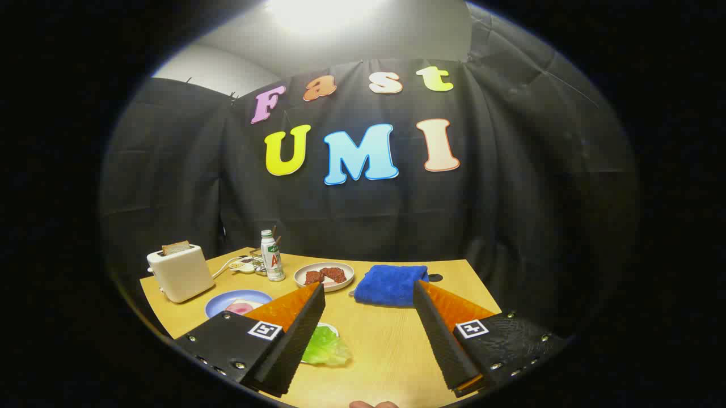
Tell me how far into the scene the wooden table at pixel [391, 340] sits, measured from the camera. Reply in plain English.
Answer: 0.275 m or so.
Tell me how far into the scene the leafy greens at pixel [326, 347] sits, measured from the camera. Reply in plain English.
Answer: 0.228 m or so.
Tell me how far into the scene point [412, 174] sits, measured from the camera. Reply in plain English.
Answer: 0.783 m or so.
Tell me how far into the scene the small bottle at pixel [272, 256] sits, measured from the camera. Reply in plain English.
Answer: 0.544 m or so.
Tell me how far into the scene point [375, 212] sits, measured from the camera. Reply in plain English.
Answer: 0.824 m or so.
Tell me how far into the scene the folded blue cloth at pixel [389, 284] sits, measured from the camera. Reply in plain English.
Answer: 0.427 m or so.
